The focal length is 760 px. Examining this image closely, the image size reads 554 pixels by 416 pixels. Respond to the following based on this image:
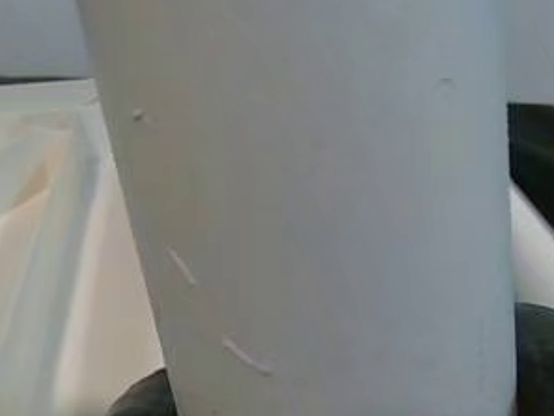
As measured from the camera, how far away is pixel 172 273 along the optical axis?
63 mm

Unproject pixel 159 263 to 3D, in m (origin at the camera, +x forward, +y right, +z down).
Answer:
(0.064, -0.010, 0.005)

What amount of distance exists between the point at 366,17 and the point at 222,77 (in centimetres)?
1.1

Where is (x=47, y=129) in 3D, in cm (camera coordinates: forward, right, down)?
(34.2, -10.2, -3.4)

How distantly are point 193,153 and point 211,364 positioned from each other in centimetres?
1.8

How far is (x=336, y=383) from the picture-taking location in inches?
2.36

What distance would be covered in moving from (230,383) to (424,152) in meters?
0.025

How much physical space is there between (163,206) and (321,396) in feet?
0.066

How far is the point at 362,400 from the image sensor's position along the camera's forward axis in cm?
6.0

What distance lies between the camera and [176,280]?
0.207 feet

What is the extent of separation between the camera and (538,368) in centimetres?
7.0

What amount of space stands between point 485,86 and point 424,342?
21 millimetres

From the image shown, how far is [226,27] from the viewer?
5.7 cm

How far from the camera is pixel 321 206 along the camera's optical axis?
0.058m

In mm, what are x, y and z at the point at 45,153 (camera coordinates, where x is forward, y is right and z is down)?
(336, -101, -23)

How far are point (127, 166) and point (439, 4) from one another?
2.8 centimetres

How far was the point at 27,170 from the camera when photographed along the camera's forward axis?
330 millimetres

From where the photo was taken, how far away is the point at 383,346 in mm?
60
